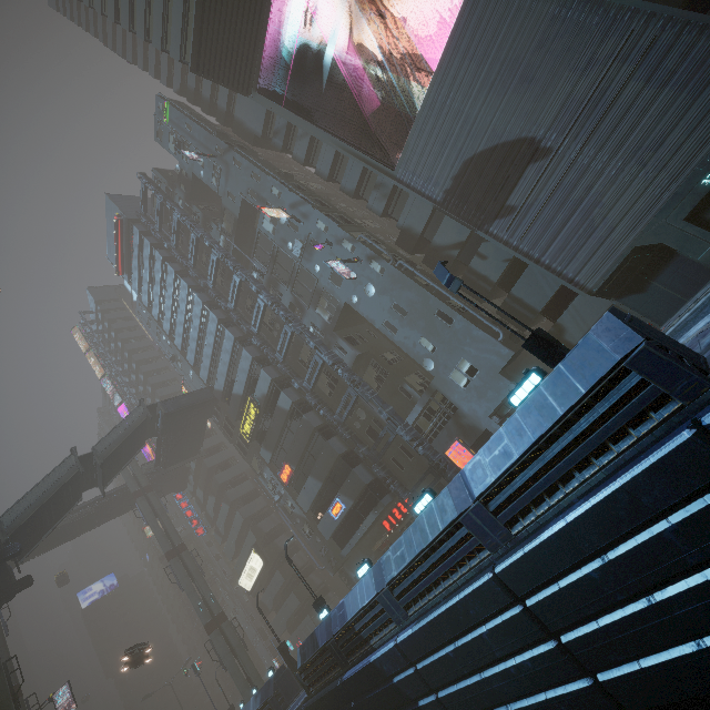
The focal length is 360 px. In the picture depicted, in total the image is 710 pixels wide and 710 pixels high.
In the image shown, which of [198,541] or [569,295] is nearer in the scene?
[569,295]

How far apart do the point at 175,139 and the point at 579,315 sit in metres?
40.8

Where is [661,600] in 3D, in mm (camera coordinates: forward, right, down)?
(6855, 5924, 4745)

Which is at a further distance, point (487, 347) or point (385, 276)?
point (385, 276)

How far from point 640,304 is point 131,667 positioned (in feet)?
147

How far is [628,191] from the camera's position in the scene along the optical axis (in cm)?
1416

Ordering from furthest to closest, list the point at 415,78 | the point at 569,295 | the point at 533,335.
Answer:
1. the point at 415,78
2. the point at 569,295
3. the point at 533,335

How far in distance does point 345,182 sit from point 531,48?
14.1 m

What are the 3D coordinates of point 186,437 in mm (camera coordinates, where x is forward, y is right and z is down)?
(41719, -19751, 9713)

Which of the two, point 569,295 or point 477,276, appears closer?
point 569,295

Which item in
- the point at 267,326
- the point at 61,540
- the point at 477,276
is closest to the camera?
the point at 477,276

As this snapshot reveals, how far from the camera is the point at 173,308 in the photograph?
1619 inches

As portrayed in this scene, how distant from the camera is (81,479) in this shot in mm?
31297

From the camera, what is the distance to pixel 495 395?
2127cm

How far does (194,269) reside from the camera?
3788cm

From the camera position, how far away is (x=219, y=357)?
36.9 meters

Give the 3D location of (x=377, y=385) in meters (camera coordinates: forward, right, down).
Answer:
(29.33, 1.88, 2.52)

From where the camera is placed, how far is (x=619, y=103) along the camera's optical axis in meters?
13.7

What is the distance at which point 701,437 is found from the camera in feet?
19.5

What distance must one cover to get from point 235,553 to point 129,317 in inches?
1831

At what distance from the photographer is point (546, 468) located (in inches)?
328

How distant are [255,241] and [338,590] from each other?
41.7 meters

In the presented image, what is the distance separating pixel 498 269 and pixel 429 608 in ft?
56.9
